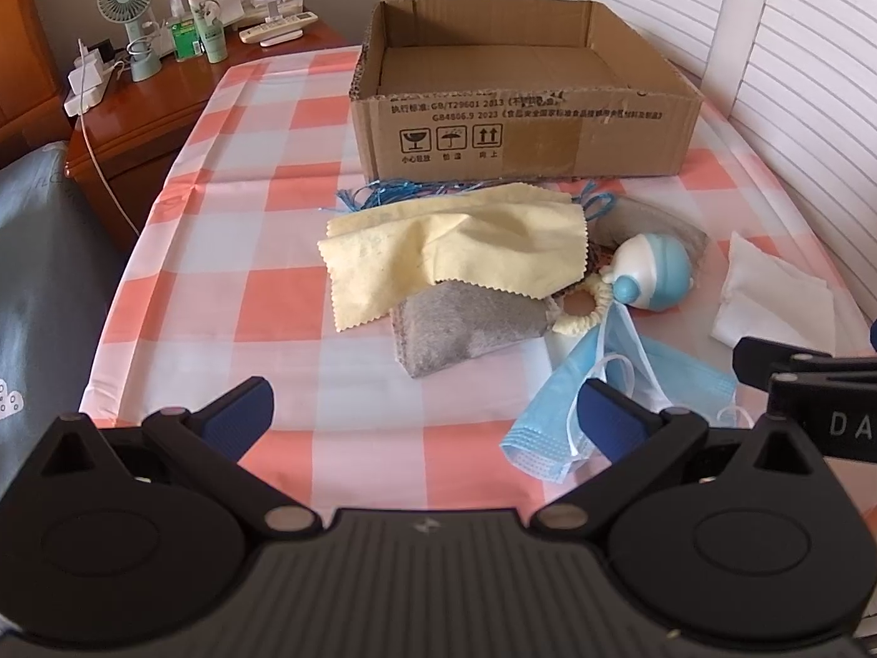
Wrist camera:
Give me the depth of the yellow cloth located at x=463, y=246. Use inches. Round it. Roughly 10 inches
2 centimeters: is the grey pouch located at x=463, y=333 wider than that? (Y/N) Y
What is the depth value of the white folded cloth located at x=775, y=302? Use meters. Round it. Roughly 0.24 meters
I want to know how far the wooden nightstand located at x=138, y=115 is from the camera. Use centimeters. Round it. Roughly 57 centimeters
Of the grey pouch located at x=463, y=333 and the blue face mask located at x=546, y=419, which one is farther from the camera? The grey pouch
